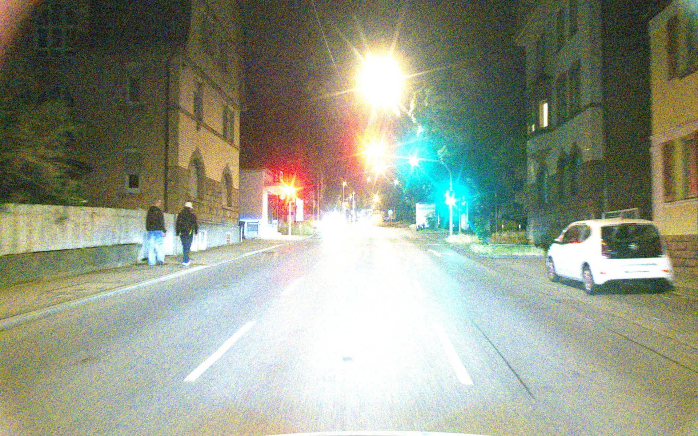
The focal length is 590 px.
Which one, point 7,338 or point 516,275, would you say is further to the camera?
point 516,275

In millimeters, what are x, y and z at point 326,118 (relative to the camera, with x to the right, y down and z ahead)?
(-2480, -7981, 51025)

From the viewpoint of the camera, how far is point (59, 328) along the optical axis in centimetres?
821

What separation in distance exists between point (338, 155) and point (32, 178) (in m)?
38.5

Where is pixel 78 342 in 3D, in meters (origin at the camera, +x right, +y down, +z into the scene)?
(-3.44, 1.52, 7.32)

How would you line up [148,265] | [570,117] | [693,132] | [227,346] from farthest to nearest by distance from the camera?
[570,117], [148,265], [693,132], [227,346]

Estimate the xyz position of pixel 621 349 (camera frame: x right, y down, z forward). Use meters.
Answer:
(3.23, 1.56, 7.12)

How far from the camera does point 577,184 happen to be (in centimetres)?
2327

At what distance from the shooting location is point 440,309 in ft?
32.5

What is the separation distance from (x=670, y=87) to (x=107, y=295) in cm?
1468

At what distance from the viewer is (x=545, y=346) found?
7159 millimetres

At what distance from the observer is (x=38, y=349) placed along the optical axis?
6.93 meters

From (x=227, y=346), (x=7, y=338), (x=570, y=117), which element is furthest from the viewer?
(x=570, y=117)

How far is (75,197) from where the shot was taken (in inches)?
530

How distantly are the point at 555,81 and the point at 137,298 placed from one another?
21.1 metres

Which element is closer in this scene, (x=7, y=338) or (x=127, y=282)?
(x=7, y=338)

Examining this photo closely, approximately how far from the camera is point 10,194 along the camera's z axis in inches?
462

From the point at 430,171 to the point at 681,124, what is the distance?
41099mm

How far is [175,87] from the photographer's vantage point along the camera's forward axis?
69.8ft

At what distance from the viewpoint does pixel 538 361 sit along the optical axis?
6.41 meters

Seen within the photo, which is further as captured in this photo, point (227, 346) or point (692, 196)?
point (692, 196)

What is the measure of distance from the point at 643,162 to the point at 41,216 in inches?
765

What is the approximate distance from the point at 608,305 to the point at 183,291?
8266 millimetres
